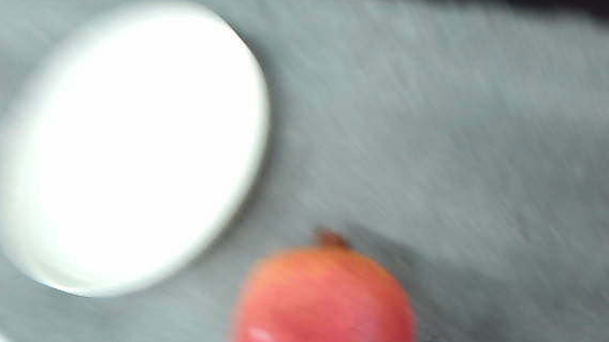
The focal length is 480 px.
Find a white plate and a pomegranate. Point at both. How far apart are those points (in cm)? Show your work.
White plate: pixel (131, 144), depth ≈ 33.9 cm
Pomegranate: pixel (323, 340), depth ≈ 17.6 cm
Difference across the image ≈ 15.7 cm
Depth difference = 33.9 - 17.6 = 16.3 cm
Straight-line distance = sqrt(difference across the image^2 + depth difference^2) = sqrt(15.7^2 + 16.3^2) = 22.6 cm
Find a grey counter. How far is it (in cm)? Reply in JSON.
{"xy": [480, 169], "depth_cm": 24.0}
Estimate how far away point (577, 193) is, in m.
0.22
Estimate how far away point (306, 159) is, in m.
0.28
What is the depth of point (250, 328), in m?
0.19
